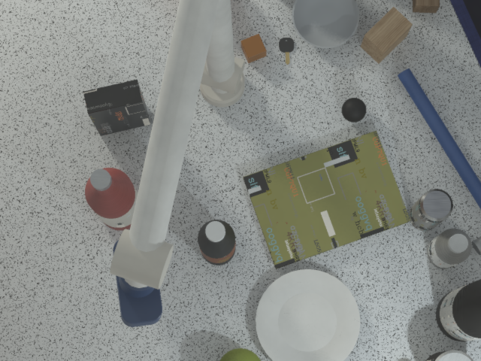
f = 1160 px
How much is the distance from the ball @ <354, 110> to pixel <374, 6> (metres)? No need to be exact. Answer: 0.2 meters
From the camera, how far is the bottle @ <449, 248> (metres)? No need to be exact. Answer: 1.9 meters
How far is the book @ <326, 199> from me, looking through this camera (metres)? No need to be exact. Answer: 2.0 meters
